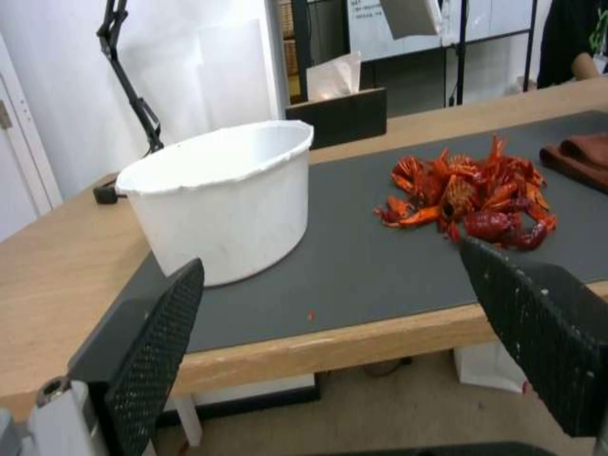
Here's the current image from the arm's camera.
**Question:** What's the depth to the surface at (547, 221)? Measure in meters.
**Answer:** Estimated at 0.347 meters.

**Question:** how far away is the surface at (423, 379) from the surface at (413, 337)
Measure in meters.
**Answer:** It comes to 0.991 meters.

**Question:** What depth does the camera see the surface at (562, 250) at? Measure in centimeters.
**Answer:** About 32.4 centimeters from the camera.

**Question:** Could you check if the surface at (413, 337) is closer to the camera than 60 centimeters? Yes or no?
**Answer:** yes

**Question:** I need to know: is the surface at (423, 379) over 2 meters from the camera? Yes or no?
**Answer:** no

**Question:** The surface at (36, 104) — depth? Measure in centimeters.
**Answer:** 89.1 centimeters or so.

